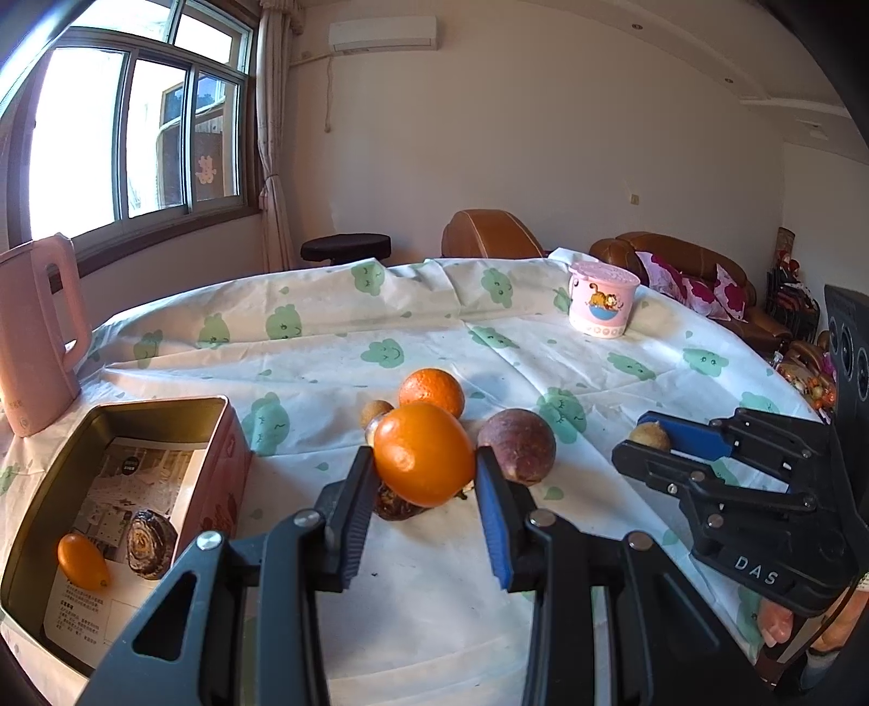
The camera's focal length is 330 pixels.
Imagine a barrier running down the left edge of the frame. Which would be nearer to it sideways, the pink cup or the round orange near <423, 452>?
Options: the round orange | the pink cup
the round orange
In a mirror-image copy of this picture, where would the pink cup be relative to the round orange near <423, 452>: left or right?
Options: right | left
left
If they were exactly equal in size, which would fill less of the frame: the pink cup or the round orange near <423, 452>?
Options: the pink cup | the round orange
the pink cup
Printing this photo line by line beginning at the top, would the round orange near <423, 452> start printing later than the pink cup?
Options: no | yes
yes
